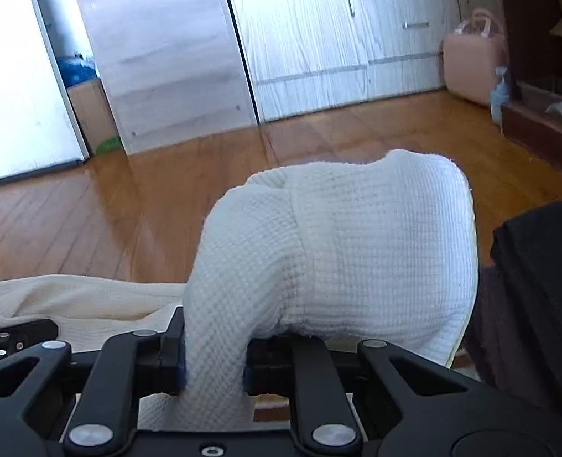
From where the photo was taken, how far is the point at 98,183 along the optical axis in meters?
1.09

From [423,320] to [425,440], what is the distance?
0.159ft

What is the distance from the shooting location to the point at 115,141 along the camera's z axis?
1319mm

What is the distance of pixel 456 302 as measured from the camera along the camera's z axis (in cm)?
10.6

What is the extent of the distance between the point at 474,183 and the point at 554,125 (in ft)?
0.77

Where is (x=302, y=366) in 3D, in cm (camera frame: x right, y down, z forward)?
(0.5, 2.9, 8.4)

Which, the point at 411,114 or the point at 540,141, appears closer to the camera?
the point at 540,141

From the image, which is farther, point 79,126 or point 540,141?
point 79,126

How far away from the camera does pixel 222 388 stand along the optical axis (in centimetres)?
9.3

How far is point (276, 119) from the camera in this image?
1271mm

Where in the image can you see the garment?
(334, 248)

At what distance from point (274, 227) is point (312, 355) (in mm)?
33

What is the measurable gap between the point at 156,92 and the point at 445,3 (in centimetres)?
99.1

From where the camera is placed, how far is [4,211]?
3.524ft

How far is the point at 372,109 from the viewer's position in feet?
3.97

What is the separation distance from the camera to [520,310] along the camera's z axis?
0.836 ft

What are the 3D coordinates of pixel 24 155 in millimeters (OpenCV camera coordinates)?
(-922, -268, 1262)

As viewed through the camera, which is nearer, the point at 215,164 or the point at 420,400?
the point at 420,400
